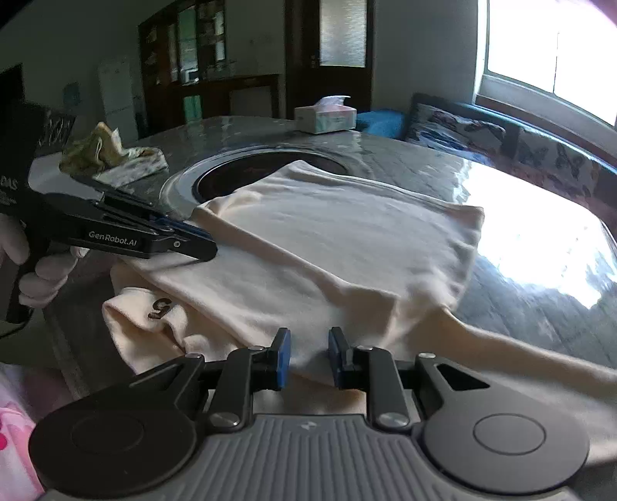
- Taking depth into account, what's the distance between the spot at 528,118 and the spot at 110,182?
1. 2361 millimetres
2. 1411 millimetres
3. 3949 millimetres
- 1
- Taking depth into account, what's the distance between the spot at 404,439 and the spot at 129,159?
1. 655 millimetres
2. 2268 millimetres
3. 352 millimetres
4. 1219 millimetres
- 1
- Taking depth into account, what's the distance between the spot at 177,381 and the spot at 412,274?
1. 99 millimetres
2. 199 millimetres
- 2
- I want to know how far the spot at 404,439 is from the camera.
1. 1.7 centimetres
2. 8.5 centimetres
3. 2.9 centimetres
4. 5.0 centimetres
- 4
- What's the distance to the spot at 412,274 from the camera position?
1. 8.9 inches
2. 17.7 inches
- 1
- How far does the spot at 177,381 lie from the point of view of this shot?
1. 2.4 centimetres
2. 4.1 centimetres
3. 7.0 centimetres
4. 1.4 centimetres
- 3
